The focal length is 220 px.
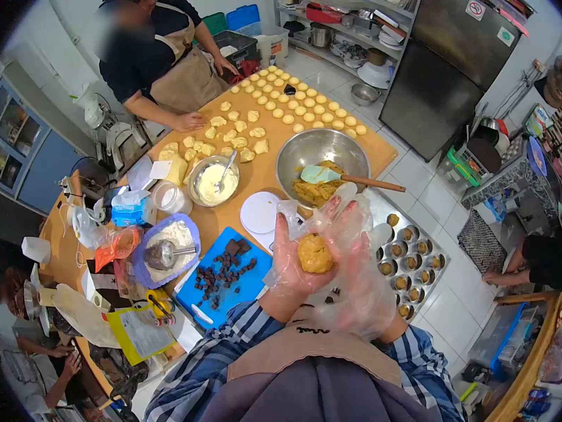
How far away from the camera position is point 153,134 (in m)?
1.606

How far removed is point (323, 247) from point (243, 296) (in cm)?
38.5

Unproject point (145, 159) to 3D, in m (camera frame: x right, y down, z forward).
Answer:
(-0.570, -0.213, 0.757)

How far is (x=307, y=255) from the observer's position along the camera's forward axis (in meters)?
0.284

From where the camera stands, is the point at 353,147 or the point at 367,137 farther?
the point at 367,137

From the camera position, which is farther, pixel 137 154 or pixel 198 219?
pixel 137 154

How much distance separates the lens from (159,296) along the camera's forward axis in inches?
22.31

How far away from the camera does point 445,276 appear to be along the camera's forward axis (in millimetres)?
1137

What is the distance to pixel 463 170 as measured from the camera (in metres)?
1.116

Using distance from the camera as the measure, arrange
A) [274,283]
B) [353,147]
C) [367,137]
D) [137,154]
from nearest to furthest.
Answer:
[274,283]
[353,147]
[367,137]
[137,154]

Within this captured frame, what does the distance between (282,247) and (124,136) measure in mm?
2246

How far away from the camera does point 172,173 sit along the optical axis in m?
0.696

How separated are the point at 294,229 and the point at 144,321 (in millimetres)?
541

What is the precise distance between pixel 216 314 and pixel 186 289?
121 mm

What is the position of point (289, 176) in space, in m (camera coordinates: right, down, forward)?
(0.026, -0.105, 0.655)

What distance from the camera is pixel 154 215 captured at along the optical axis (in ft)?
2.200

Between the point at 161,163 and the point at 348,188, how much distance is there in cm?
69.6

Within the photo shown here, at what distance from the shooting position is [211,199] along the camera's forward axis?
647mm

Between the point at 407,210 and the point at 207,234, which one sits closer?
the point at 207,234

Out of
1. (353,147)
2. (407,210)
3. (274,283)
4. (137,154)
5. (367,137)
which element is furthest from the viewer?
(137,154)

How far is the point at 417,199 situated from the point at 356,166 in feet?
3.558

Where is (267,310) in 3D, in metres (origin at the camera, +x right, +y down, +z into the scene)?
(-0.022, 0.154, 0.311)

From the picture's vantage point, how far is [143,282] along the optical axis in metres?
0.551
